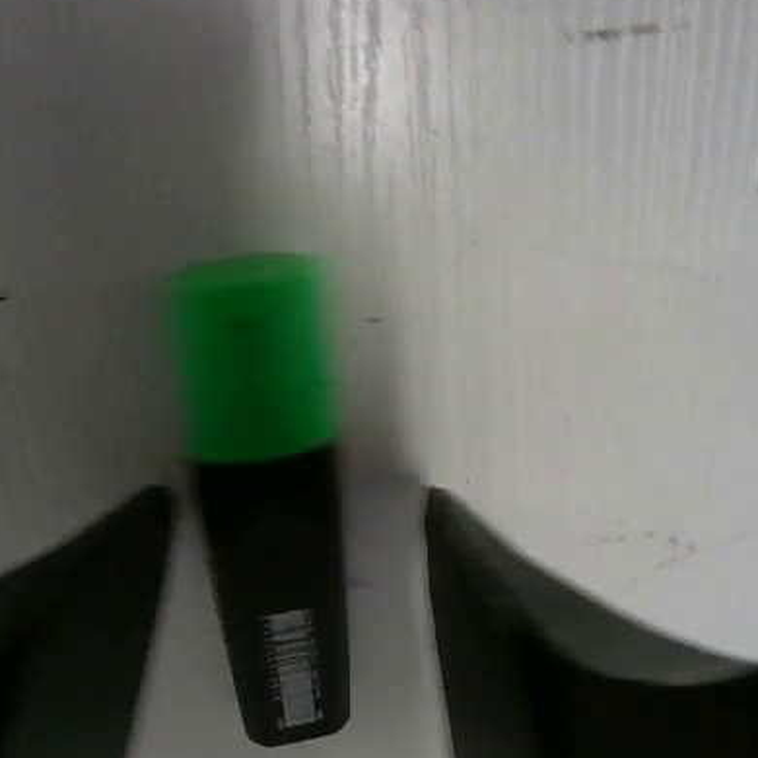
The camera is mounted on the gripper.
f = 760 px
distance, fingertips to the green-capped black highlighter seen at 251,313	0.045 m
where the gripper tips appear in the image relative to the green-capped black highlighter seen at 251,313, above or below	below
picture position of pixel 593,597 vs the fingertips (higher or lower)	lower
